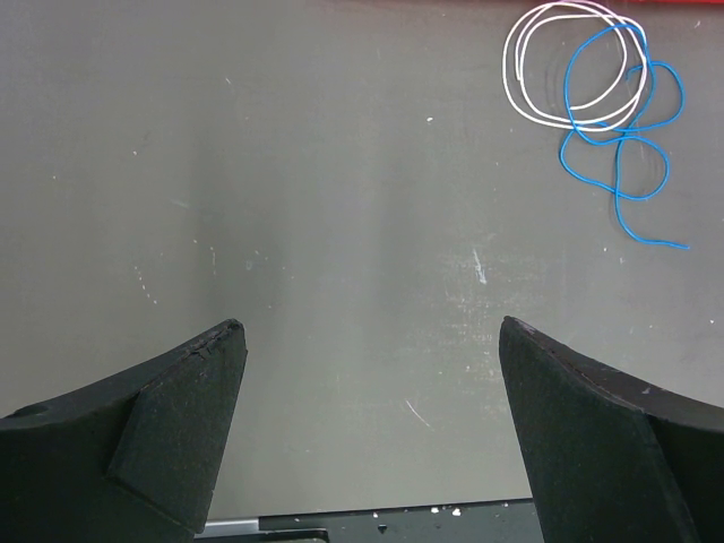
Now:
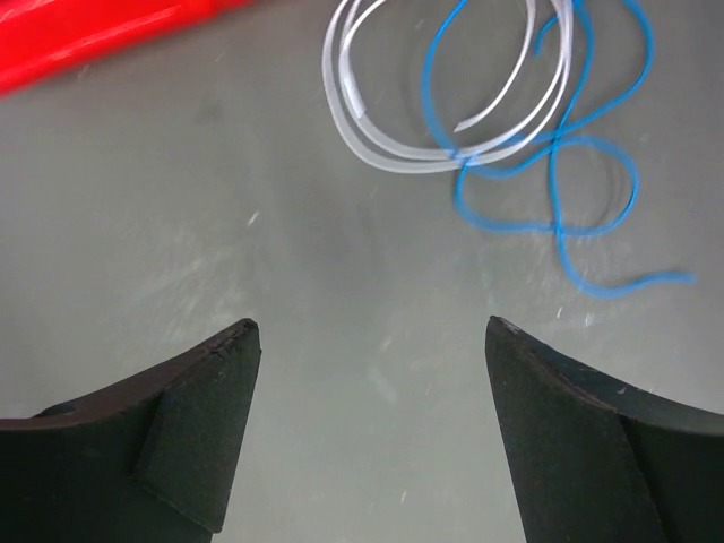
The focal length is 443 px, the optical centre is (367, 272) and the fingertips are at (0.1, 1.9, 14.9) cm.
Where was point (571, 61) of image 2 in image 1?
[641, 94]
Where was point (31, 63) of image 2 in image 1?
out of view
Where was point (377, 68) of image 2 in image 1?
[536, 57]
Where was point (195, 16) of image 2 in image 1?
out of view
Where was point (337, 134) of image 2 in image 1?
[502, 86]
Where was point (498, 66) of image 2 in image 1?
[600, 82]
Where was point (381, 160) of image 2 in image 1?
[524, 110]
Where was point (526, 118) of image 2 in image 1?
[610, 114]
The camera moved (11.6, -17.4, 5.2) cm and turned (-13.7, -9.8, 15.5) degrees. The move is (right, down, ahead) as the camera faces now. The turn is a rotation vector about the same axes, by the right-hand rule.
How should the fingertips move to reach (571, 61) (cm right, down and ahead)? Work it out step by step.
Same point in image 1: (641, 94)
Lens distortion: small
With the camera's turn undone = (641, 94) rotated by (13.7, 9.8, -15.5) degrees = (726, -190)
Disparity in y = -190 − 61 = -251 px
Pixels from centre = -190 − 272 = -462 px
Depth = (focal length × move down − pixels from centre × move ahead) / disparity = (443 × (-17.4) − (-462) × 5.2) / (-251) = (-7708.2 − (-2402.4)) / (-251) = -5305.8 / (-251) = 21.1 cm
Right of the camera ≈ 9.9 cm
Down from the camera ≈ -10.2 cm
From the fingertips = (right, down, depth) − fingertips = (9.9, -10.2, 21.1) − (0.1, 1.9, 14.9) = (9.8, -12.1, 6.2) cm
If I closed now, would that point be between the fingertips? no
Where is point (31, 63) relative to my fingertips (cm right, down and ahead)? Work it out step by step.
Same point in image 1: out of view, so can't triangulate
Estimated depth ≈ 17.9 cm
Right of the camera ≈ -13.8 cm
Down from the camera ≈ -8.5 cm
From the fingertips = (right, down, depth) − fingertips = (-13.8, -8.5, 17.9) − (0.1, 1.9, 14.9) = (-13.9, -10.4, 3.0) cm
If I closed now, would that point be between the fingertips? no
